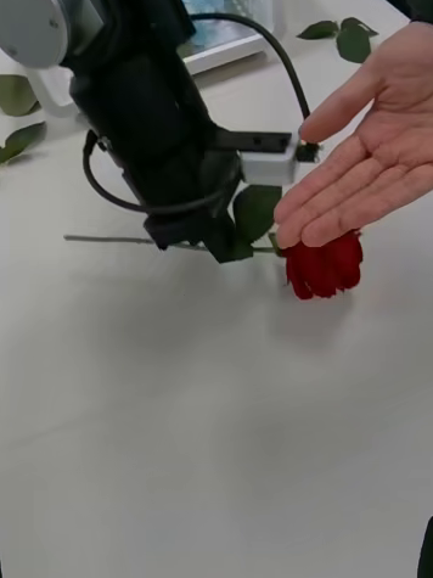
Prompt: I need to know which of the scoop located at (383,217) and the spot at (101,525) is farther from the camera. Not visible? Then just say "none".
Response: none

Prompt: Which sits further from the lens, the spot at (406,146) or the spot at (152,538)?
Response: spot at (152,538)

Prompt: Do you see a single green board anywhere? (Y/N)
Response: N

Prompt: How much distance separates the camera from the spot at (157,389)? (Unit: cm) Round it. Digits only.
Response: 44

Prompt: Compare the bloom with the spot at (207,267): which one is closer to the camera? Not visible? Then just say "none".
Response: bloom

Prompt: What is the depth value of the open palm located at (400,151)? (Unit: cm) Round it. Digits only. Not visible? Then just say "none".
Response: 31

